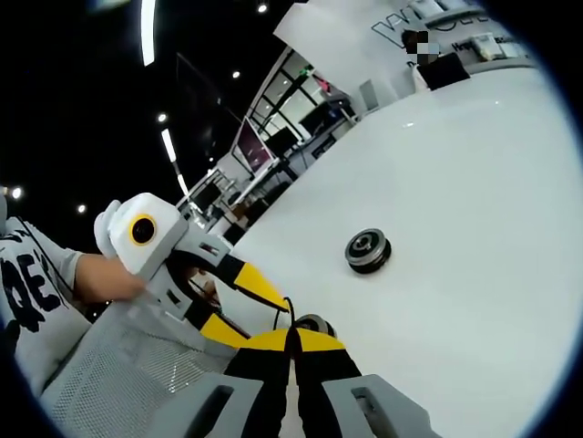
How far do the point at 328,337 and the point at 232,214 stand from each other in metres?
3.496

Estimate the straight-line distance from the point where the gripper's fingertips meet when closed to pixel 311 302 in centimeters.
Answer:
6.4

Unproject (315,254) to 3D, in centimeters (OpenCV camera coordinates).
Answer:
(2.9, 2.8, 24.8)

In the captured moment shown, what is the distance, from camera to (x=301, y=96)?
2.604 metres

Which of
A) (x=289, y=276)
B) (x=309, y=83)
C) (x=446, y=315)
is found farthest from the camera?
(x=309, y=83)

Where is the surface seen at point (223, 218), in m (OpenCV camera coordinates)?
(-1.229, -0.247, 3.240)

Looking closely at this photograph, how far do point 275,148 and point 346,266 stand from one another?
2205 millimetres

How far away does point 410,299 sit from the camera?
113mm

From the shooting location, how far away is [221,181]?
3.804m

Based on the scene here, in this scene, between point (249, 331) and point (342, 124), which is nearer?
point (249, 331)

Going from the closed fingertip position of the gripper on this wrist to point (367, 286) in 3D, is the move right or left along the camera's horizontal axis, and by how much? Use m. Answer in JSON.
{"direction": "right", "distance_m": 0.059}

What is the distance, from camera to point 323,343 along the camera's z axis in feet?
0.276

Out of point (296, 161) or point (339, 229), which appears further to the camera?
point (296, 161)

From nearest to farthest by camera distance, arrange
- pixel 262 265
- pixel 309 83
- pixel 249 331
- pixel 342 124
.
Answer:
pixel 249 331, pixel 262 265, pixel 342 124, pixel 309 83

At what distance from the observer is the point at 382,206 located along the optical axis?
21.8 cm

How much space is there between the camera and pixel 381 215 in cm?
20.7

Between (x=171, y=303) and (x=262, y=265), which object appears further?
(x=262, y=265)

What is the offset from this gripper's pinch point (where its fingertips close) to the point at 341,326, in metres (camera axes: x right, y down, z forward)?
(0.035, 0.014, 0.015)

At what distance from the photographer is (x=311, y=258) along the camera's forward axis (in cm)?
24.8

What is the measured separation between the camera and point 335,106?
1.803 meters

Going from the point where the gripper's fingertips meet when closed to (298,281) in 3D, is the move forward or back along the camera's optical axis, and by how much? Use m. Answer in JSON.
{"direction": "forward", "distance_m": 0.105}

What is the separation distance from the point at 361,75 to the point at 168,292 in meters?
2.193

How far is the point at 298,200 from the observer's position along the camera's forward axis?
0.490 m

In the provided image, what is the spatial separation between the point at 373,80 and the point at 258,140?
1.595 metres

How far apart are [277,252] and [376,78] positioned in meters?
1.998

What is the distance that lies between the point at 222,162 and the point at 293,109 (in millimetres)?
1922

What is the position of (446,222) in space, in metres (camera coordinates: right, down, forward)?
(0.134, -0.009, 0.129)
